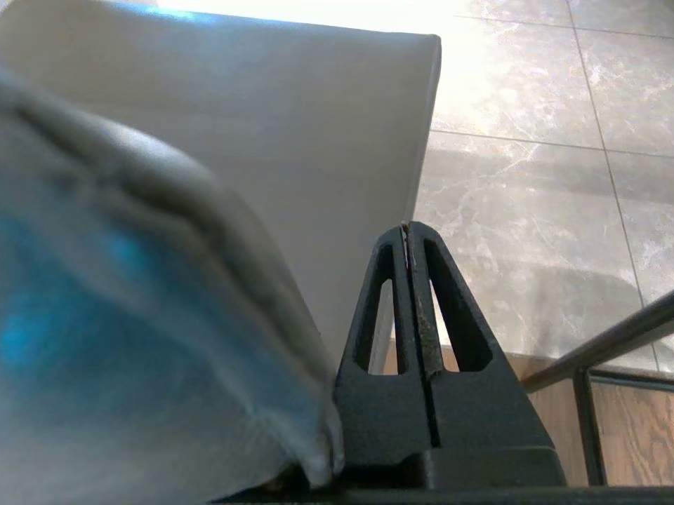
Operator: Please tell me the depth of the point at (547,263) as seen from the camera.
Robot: around 95.5 cm
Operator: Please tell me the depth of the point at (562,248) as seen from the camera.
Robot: around 97.5 cm
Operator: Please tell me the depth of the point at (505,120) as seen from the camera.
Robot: around 122.1 cm
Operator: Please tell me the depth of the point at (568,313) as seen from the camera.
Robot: around 88.7 cm
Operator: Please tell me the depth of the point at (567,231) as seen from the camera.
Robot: around 100.2 cm
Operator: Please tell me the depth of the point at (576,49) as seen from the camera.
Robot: around 140.6 cm
